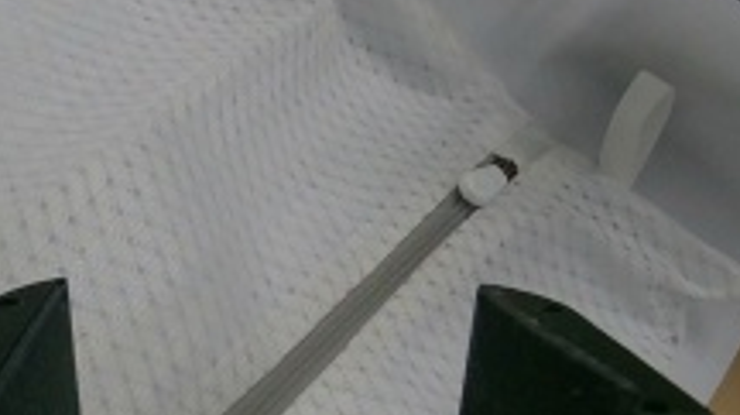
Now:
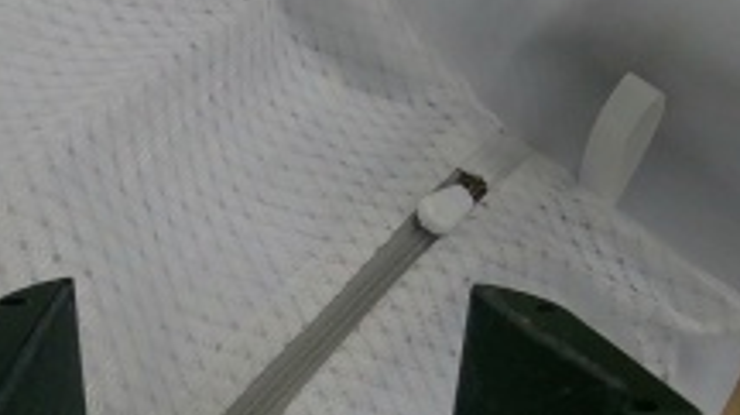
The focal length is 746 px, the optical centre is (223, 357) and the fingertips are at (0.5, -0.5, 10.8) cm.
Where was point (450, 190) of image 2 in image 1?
[486, 169]
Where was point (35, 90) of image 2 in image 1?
[128, 82]
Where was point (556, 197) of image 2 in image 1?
[578, 179]
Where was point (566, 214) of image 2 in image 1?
[588, 193]
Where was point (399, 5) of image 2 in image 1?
[442, 14]
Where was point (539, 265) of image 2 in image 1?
[564, 234]
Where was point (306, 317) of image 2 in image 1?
[359, 275]
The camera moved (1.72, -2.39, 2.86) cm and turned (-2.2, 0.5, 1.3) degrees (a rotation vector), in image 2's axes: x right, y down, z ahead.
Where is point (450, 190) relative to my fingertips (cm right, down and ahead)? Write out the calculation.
Match in image 1: (486, 169)
Lens distortion: small
Corrected for the turn = (486, 169) rotated by (2.2, -0.5, -1.3) degrees = (477, 133)
Shift in y = 133 − 190 = -57 px
Pixels from centre = 133 − 357 = -224 px
Depth = (focal length × move down − pixels from centre × move ahead) ÷ shift = (746 × (-2.39) − (-224) × 2.86) ÷ (-57) = (-1782.94 − (-640.64)) ÷ (-57) = -1142.3 ÷ (-57) = 20.0 cm
Right of the camera = (x − centre x) × depth ÷ focal length = (450 − 223) × 20.0 ÷ 746 = 6.1 cm
Down from the camera = (y − centre y) × depth ÷ focal length = (190 − 357) × 20.0 ÷ 746 = -4.5 cm
From the fingertips = (right, down, depth) − fingertips = (6.1, -4.5, 20.0) − (0.5, -0.5, 10.8) = (5.6, -4.0, 9.2) cm
Between the fingers? no
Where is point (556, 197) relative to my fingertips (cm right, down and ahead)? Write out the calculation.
Match in image 1: (578, 179)
Lens distortion: small
Corrected for the turn = (578, 179) rotated by (2.2, -0.5, -1.3) degrees = (569, 141)
Shift in y = 141 − 197 = -56 px
Pixels from centre = 141 − 357 = -216 px
Depth = (focal length × move down − pixels from centre × move ahead) ÷ shift = (746 × (-2.39) − (-216) × 2.86) ÷ (-56) = (-1782.94 − (-617.76)) ÷ (-56) = -1165.18 ÷ (-56) = 20.8 cm
Right of the camera = (x − centre x) × depth ÷ focal length = (556 − 223) × 20.8 ÷ 746 = 9.3 cm
Down from the camera = (y − centre y) × depth ÷ focal length = (197 − 357) × 20.8 ÷ 746 = -4.5 cm
From the fingertips = (right, down, depth) − fingertips = (9.3, -4.5, 20.8) − (0.5, -0.5, 10.8) = (8.8, -4.0, 10.0) cm
Between the fingers? no
